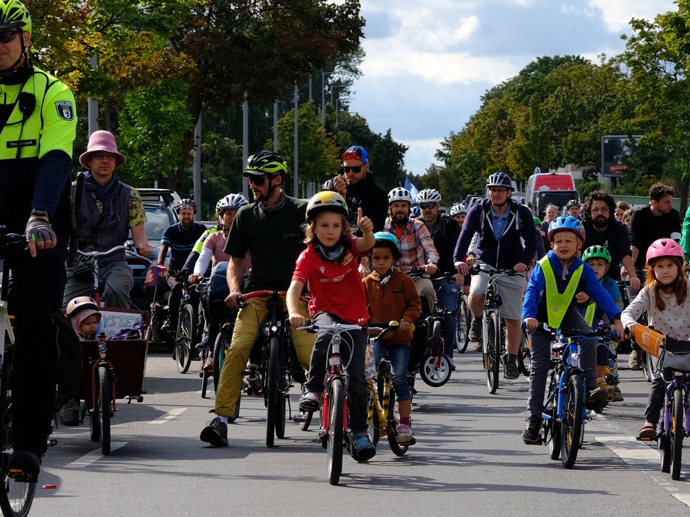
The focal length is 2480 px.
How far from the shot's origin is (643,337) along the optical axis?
49.6 feet

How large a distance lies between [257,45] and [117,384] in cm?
5490

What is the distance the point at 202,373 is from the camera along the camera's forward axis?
928 inches

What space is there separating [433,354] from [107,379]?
8554 millimetres

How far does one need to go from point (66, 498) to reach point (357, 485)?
72.8 inches

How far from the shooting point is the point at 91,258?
17.1 meters

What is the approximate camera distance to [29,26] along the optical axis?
10.9 m

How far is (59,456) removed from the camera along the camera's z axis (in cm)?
1585

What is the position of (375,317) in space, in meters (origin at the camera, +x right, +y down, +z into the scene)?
(0.22, 0.43, 18.04)

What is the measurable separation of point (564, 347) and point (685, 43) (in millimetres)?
45767

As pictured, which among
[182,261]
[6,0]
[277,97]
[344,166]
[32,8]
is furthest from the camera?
[277,97]

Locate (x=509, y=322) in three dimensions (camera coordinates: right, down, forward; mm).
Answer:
(1616, 632, 24388)

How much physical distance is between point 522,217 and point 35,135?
13.8 metres

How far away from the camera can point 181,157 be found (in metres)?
69.8

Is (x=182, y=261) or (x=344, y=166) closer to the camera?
(x=344, y=166)

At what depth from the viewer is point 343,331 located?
48.2 ft

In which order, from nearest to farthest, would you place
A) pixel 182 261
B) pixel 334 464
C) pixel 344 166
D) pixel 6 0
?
1. pixel 6 0
2. pixel 334 464
3. pixel 344 166
4. pixel 182 261

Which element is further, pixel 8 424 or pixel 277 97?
pixel 277 97

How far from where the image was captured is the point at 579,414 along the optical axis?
1459 centimetres

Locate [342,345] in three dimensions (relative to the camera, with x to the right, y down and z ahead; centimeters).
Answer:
(-1, 52, 1465)

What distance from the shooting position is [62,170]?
421 inches

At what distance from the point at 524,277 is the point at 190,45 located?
4512 cm

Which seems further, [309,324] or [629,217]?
[629,217]
